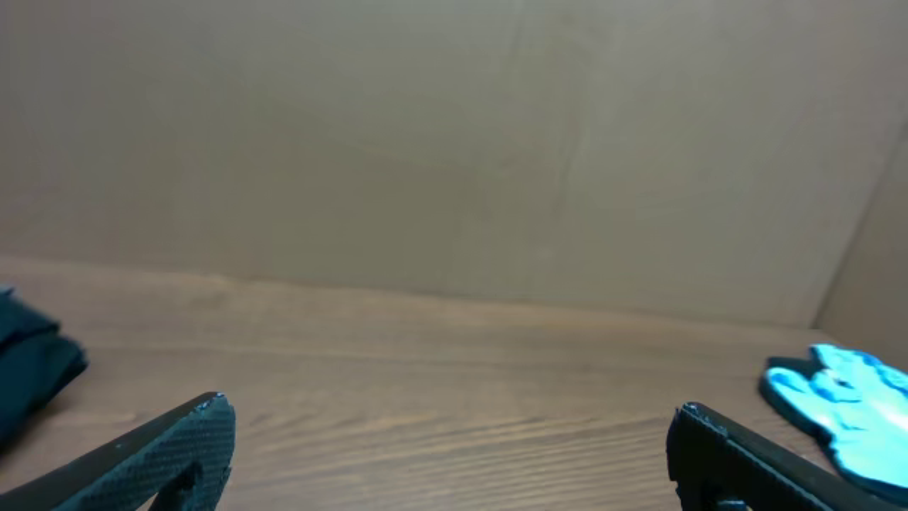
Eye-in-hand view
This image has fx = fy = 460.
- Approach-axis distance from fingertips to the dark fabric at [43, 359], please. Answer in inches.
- 7.2 in
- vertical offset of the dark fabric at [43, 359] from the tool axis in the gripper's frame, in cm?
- down by 13.2 cm
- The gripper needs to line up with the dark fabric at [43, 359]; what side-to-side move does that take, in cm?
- left by 28.7 cm
